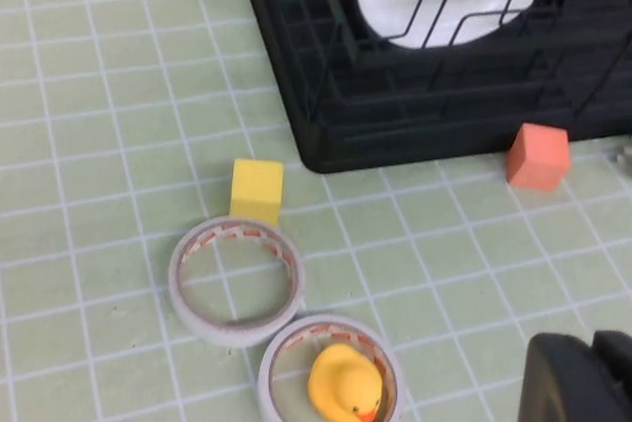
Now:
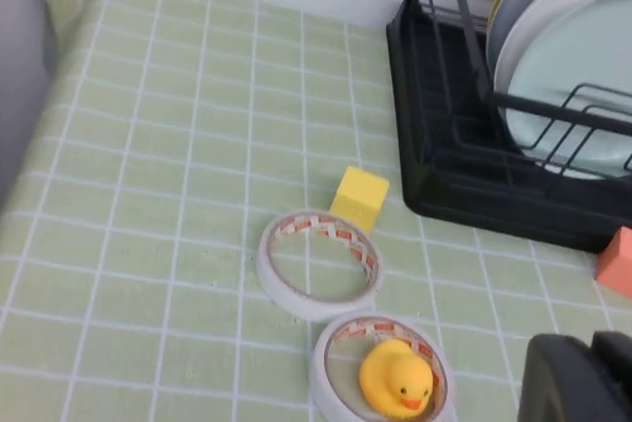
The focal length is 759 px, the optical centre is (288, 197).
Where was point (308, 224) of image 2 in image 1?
[212, 235]
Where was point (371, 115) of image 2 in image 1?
[242, 63]
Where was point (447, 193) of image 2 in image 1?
[343, 147]
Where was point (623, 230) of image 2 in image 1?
[525, 128]
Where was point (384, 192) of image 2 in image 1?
[279, 178]
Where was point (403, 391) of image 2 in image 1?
[355, 409]
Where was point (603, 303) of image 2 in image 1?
[521, 209]
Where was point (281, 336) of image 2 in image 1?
[221, 377]
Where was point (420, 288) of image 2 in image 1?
[343, 262]
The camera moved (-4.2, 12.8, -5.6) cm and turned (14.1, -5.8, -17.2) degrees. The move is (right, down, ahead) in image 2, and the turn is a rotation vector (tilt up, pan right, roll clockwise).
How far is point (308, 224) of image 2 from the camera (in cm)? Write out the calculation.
Match in image 1: (212, 235)
Lens distortion: small
Without the rotation = (212, 235) rotated by (-14.1, 5.8, 17.2) degrees = (250, 411)
Disparity in y = 411 − 224 = 187 px
Pixels from centre = 411 − 197 = 214 px
Depth = (focal length × move down − pixels from centre × move ahead) ÷ disparity = (759 × 12.8 − 214 × (-5.6)) ÷ 187 = (9715.2 − (-1198.4)) ÷ 187 = 10913.6 ÷ 187 = 58.4 cm
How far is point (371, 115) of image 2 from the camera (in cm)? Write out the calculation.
Match in image 1: (242, 63)
Lens distortion: small
Without the rotation = (242, 63) rotated by (-14.1, 5.8, 17.2) degrees = (332, 253)
Disparity in y = 253 − 115 = 138 px
Pixels from centre = 253 − 197 = 56 px
Depth = (focal length × move down − pixels from centre × move ahead) ÷ disparity = (759 × 12.8 − 56 × (-5.6)) ÷ 138 = (9715.2 − (-313.6)) ÷ 138 = 10028.8 ÷ 138 = 72.7 cm
